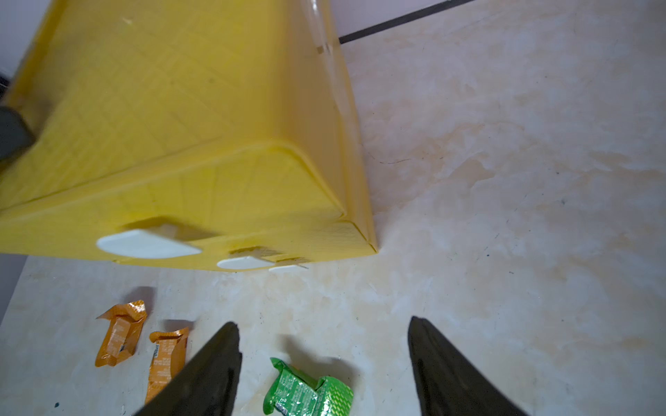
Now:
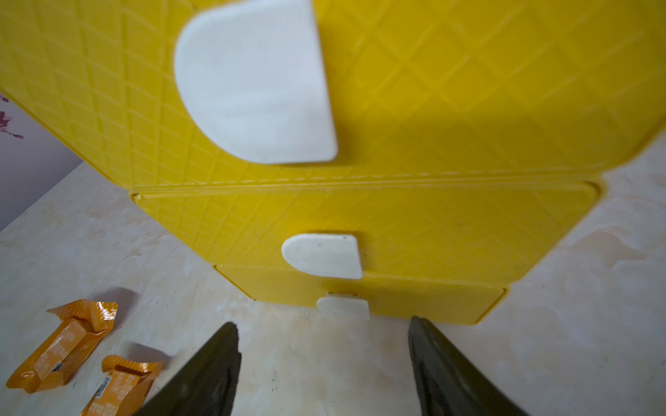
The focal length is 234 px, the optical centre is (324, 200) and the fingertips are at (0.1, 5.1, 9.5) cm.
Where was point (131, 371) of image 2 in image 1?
[170, 337]
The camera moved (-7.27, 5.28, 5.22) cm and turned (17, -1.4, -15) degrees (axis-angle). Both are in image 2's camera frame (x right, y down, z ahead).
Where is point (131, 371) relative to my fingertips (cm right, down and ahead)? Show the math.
In image 1: (170, 337)
Lens distortion: small, but non-square pixels can throw off triangulation
Depth ≈ 19.7 cm
Right of the camera ≈ -16.3 cm
Down from the camera ≈ 13.5 cm
From the fingertips = (right, down, depth) - fingertips = (-16.3, 13.5, 19.7) - (0.1, 5.1, 9.5) = (-16.4, 8.4, 10.2) cm
Would closing now pinch that exact spot? no
